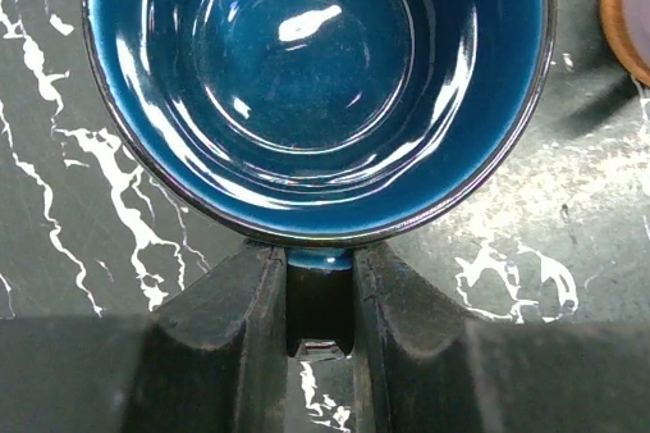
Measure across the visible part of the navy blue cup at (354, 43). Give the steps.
Real span ~ 8.9 cm
Edge pixels: (88, 43), (550, 43)
Apparent span = 550 - 88 = 462 px
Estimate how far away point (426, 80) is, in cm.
14.0
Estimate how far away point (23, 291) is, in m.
0.266
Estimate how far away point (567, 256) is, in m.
0.257
